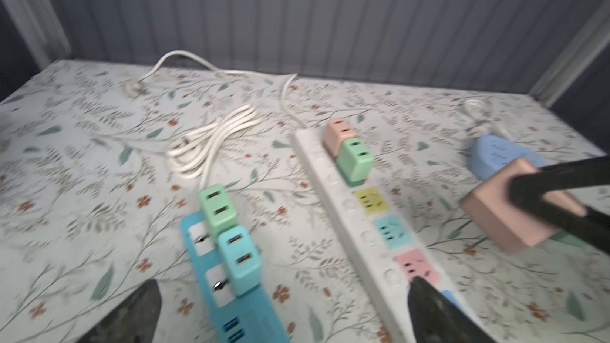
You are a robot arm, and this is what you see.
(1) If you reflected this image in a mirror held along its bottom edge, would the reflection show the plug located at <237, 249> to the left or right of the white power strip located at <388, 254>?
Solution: left
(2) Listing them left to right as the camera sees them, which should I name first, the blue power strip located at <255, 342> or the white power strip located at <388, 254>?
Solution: the blue power strip
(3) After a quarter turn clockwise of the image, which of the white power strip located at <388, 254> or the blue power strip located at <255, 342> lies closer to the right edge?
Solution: the white power strip
